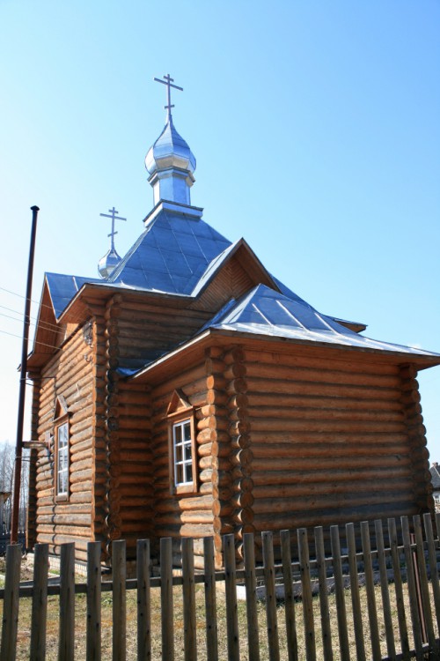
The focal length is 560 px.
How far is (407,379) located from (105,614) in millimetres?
6926

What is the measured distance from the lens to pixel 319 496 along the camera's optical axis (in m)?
9.19

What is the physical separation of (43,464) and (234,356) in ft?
29.9

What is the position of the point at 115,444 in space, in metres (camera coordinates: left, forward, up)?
(2.03, 10.87, -2.22)

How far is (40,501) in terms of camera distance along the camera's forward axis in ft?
52.0

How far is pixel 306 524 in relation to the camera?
29.2ft

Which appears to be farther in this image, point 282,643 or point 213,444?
point 213,444

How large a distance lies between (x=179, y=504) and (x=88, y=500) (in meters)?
2.43

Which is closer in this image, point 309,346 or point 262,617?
point 262,617

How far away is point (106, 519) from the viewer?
1045 centimetres

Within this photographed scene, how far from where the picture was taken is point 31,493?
16906 millimetres

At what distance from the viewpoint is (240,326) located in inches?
359

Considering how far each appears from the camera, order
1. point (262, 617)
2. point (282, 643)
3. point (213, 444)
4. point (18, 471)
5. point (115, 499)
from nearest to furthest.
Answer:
point (282, 643)
point (262, 617)
point (213, 444)
point (115, 499)
point (18, 471)

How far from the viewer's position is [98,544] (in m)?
3.38

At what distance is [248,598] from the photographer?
13.3ft

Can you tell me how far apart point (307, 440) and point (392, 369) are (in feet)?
9.01

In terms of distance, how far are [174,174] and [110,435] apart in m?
10.1

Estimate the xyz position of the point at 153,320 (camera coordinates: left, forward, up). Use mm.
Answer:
(1463, 12281, 223)

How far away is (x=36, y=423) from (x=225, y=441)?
1038cm

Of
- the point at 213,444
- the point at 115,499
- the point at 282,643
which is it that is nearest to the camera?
the point at 282,643

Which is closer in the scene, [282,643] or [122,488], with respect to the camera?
[282,643]

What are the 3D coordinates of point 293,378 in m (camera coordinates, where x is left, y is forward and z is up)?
(-1.26, 9.56, -0.82)

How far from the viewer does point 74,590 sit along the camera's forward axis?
3.32 m
